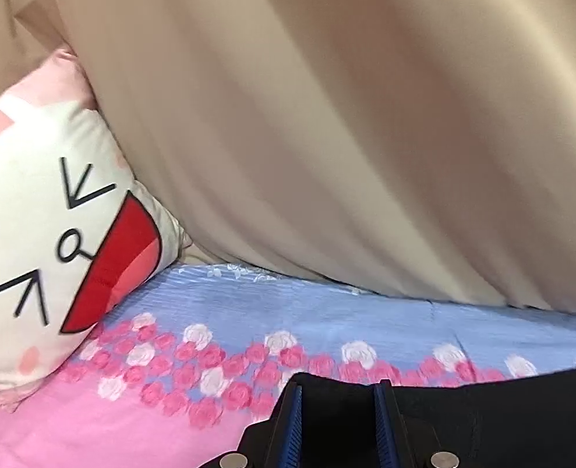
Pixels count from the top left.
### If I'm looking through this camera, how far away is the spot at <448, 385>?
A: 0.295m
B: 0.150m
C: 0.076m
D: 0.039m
A

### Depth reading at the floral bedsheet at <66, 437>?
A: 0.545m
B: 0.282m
B

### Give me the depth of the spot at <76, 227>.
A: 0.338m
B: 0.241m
A

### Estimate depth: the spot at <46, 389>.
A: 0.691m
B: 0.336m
B

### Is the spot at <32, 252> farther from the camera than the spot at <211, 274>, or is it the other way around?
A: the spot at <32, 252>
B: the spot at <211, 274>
B

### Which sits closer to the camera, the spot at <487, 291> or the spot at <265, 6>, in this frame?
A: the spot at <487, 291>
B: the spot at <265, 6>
B

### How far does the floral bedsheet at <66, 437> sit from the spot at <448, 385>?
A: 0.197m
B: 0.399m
B

